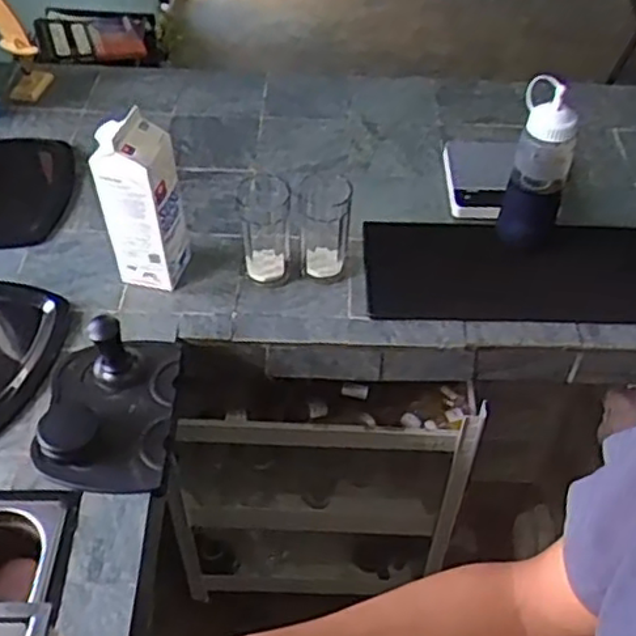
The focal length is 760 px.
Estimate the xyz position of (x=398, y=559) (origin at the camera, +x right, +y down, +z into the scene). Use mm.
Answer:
(165, 496, 1551)

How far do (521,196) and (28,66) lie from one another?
2.790ft

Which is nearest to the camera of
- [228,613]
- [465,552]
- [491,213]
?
[491,213]

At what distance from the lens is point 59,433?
80.8 cm

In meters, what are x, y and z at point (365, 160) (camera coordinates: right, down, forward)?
(0.075, -0.246, 1.196)

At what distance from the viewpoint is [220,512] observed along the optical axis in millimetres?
1329

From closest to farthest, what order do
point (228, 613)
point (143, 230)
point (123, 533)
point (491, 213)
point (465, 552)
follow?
point (123, 533) → point (143, 230) → point (491, 213) → point (228, 613) → point (465, 552)

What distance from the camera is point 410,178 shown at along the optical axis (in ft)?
3.80

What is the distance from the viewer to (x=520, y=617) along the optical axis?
19.80 inches

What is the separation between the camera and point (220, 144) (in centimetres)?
121.7

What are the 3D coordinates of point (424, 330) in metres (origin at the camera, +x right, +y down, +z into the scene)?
(0.136, 0.016, 0.970)

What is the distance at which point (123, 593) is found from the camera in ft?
2.44

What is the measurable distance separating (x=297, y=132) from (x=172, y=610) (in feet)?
3.07

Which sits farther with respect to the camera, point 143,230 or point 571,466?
point 571,466

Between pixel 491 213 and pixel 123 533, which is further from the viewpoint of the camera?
pixel 491 213

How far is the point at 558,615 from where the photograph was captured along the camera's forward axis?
1.579 feet

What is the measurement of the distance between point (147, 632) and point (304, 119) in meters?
0.99

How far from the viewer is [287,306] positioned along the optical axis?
3.273 feet

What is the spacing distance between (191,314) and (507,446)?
1.04 m

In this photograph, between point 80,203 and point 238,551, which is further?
point 238,551

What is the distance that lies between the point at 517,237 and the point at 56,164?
706 mm

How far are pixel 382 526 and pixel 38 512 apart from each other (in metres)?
0.68

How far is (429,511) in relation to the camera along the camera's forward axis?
137.7 cm
